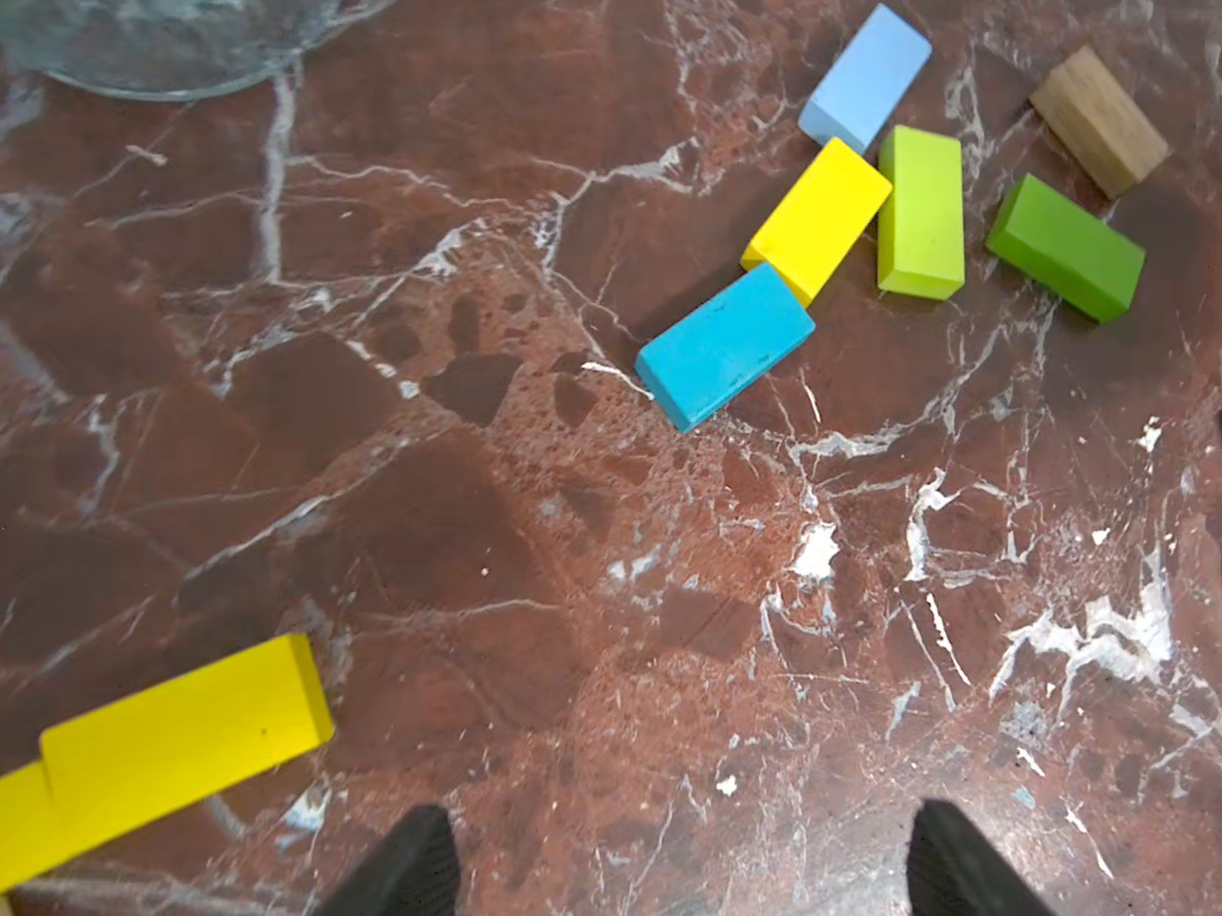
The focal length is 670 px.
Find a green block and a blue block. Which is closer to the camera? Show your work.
Green block: pixel (1048, 235), depth ≈ 27.4 cm
Blue block: pixel (749, 327), depth ≈ 23.7 cm
Depths: 23.7 < 27.4
Closer: blue block
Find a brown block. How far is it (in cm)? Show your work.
Position in the image: (1081, 99)
Edges: (1055, 70), (1144, 177)
Size in the image = √((1144 - 1055)² + (177 - 70)²) = 139 px
Real size ≈ 5.9 cm
Depth = focal length · real size / size in the image = 670 · 5.9 / 139 = 28.4 cm
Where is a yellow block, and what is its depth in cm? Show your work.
Position in the image: (842, 190)
Edges: (785, 197), (849, 246)
Size in the image = √((849 - 785)² + (246 - 197)²) = 81 px
Real size ≈ 3.0 cm
Depth = focal length · real size / size in the image = 670 · 3.0 / 81 = 24.8 cm
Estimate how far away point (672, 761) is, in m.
0.21
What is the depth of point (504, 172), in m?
0.25
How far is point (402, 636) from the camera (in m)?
0.21
